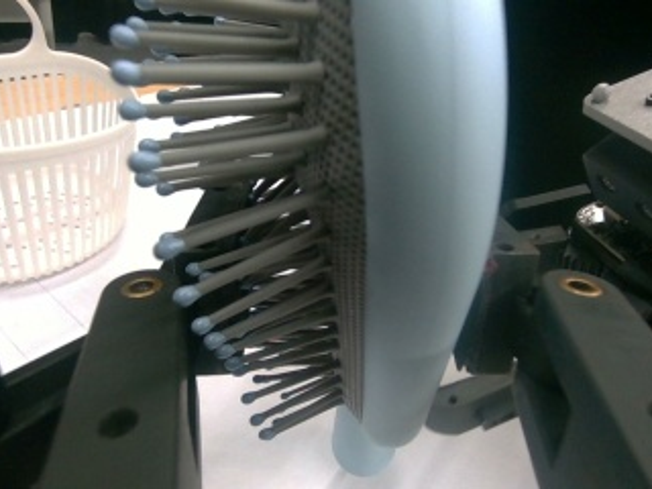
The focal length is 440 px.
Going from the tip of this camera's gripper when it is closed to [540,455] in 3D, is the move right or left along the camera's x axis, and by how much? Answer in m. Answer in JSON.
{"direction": "right", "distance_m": 0.035}

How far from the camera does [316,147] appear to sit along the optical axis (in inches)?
2.68

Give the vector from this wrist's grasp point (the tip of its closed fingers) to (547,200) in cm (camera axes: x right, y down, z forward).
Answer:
(10.0, -1.6, 9.8)

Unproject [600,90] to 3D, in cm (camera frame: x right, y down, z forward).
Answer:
(10.0, -5.6, 16.3)

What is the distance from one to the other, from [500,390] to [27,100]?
1.022ft

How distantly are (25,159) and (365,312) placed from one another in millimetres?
201

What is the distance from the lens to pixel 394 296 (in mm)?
67

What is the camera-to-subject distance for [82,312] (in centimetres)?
25.1

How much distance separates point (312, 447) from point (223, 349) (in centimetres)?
17.9

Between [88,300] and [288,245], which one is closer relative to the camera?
[288,245]

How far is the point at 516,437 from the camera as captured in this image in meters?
0.277

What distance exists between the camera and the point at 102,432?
53 mm

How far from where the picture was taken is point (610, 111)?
16.0 centimetres

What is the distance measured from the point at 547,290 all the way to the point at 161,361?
0.065 m

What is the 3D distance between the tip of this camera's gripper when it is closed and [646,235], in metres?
0.131

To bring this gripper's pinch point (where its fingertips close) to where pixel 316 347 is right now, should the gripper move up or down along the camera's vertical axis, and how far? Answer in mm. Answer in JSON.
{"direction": "down", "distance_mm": 26}

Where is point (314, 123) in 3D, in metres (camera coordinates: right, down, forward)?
(-0.002, -0.019, 0.068)

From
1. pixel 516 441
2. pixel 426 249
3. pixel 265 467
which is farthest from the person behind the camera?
pixel 516 441

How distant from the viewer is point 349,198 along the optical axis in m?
0.065

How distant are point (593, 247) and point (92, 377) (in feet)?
0.616

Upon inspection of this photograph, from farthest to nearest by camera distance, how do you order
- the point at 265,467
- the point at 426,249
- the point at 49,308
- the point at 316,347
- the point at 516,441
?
the point at 516,441 → the point at 49,308 → the point at 265,467 → the point at 316,347 → the point at 426,249

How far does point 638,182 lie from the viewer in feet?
0.516

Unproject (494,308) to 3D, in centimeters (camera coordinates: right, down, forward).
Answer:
(3.3, 1.3, 8.9)

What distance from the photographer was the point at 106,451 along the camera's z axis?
50 millimetres
